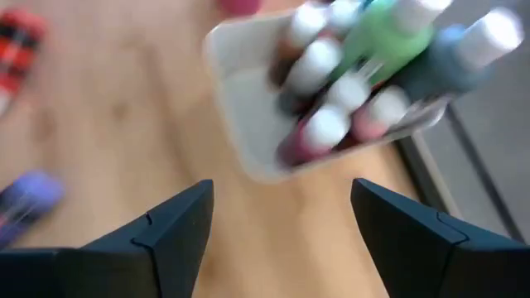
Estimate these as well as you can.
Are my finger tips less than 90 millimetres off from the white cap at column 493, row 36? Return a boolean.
false
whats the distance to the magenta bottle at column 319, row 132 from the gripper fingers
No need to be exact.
9 centimetres
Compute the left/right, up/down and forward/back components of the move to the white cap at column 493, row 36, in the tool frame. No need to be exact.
right: 13 centimetres, then up: 6 centimetres, then forward: 8 centimetres
